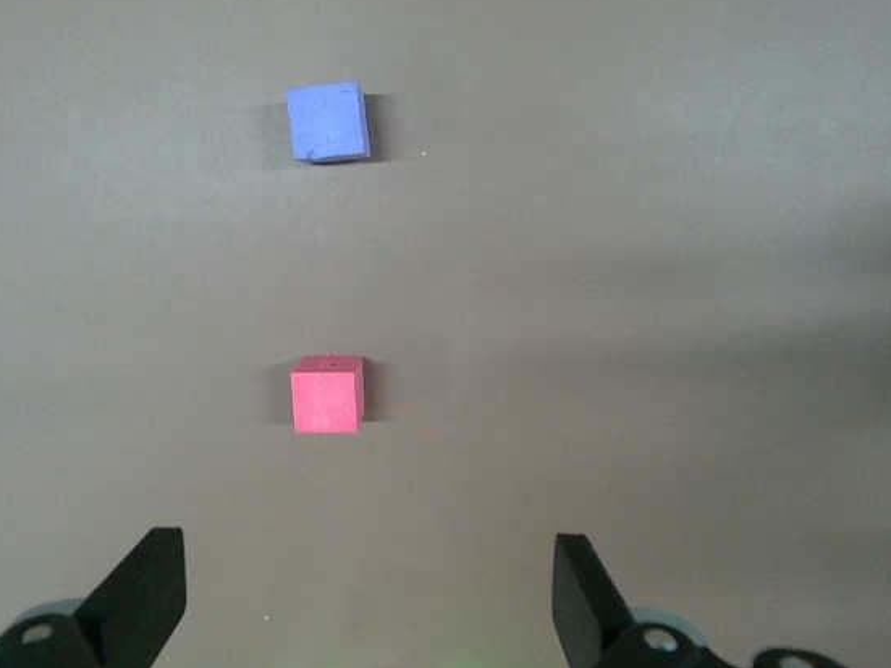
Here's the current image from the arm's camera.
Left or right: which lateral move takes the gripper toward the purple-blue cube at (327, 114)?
left
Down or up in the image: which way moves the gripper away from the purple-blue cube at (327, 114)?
down
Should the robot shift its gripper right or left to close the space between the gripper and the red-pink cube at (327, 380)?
left
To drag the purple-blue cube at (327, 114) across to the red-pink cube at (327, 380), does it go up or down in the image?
down
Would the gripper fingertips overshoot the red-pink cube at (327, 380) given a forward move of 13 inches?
no
